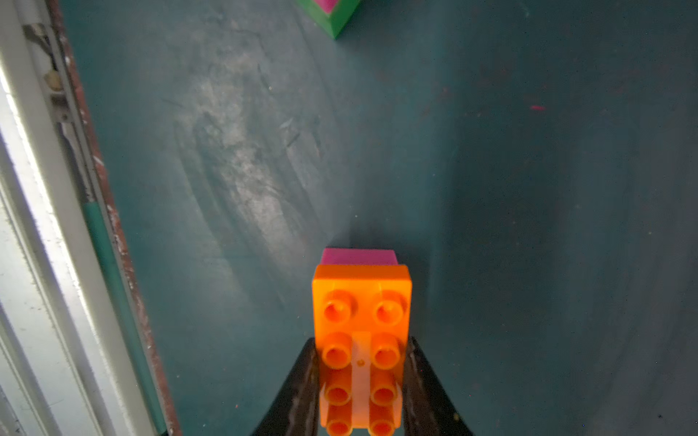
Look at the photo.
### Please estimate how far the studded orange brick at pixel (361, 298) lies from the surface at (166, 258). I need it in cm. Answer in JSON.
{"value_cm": 9.2}

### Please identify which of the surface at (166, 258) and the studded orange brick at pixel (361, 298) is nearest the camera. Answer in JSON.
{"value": "studded orange brick at pixel (361, 298)"}

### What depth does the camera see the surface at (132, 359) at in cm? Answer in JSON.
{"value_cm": 12.9}

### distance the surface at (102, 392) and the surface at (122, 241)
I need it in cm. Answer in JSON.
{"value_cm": 8.6}

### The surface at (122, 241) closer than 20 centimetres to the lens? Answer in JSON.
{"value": true}

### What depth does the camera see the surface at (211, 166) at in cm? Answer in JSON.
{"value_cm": 10.0}

